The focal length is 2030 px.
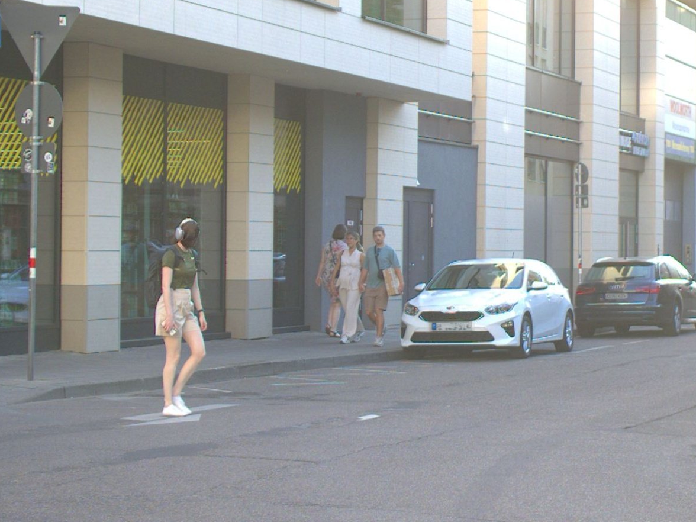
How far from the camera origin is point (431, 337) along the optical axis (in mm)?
28496

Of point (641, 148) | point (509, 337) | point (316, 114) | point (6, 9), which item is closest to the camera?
point (6, 9)

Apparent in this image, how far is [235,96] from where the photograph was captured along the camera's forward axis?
1157 inches

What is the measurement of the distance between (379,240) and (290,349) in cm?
343

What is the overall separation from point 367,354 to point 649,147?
84.4 feet

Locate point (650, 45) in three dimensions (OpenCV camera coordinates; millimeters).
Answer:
(8062, -5708, 53746)

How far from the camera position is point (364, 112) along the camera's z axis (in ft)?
109

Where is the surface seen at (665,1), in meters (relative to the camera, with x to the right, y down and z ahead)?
(8.43, -6.85, 53.58)

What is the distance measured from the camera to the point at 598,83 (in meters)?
47.3

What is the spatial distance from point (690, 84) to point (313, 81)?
2772cm

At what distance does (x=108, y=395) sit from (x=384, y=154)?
14.1 meters

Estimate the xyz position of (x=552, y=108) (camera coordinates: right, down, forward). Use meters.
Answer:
(4.41, -3.26, 43.54)

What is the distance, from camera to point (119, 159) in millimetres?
25332

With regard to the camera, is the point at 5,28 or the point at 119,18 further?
the point at 119,18

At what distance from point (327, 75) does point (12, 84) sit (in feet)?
22.5

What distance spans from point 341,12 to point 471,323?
4.70 meters

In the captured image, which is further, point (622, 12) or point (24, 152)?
point (622, 12)

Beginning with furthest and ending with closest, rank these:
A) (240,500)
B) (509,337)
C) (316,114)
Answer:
(316,114)
(509,337)
(240,500)

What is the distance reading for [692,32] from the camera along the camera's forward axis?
56.5 metres

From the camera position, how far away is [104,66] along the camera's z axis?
82.4 feet

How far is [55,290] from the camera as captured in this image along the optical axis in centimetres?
2533

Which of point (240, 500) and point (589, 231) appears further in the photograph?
point (589, 231)

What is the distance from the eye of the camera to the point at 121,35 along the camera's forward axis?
24.1 meters
